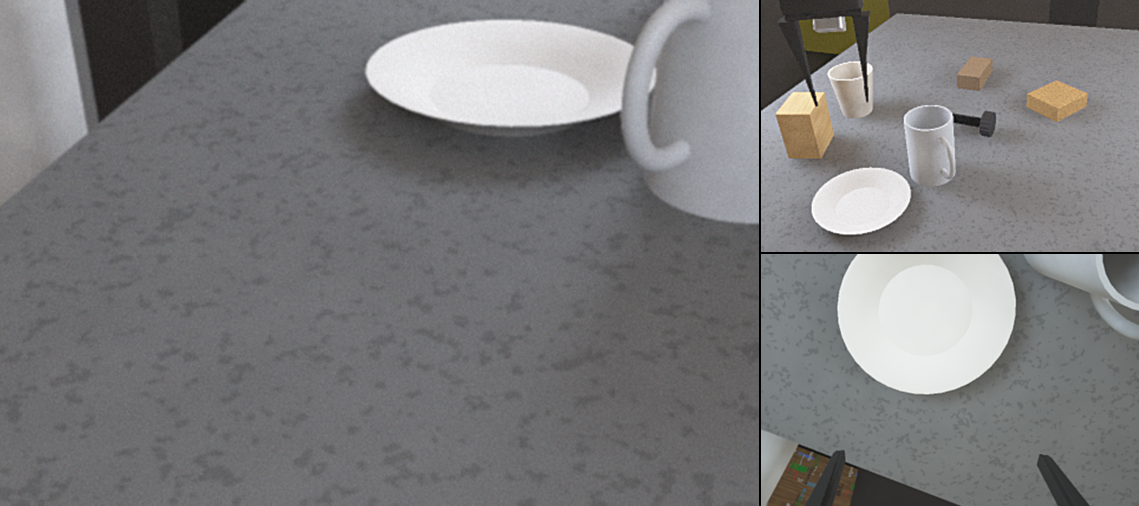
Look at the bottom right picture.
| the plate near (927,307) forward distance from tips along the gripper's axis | 7.0 in |
